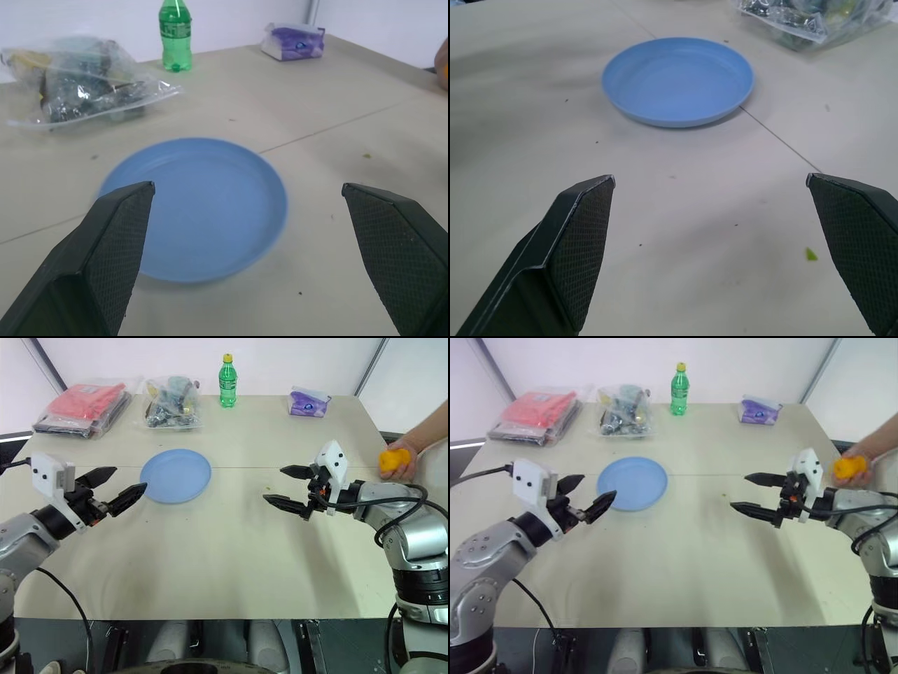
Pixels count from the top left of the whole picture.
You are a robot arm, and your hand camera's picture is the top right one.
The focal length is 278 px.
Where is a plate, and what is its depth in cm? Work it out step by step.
Location: (677, 80)
Edge pixels: (602, 82), (754, 82)
Size in pixels = 754 - 602 = 152 px
True size: about 19.3 cm
Depth = focal length * true size / size in pixels = 278 * 19.3 / 152 = 35.3 cm
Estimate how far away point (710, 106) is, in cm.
34.3
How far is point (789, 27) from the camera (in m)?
0.410
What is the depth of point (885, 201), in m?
0.071
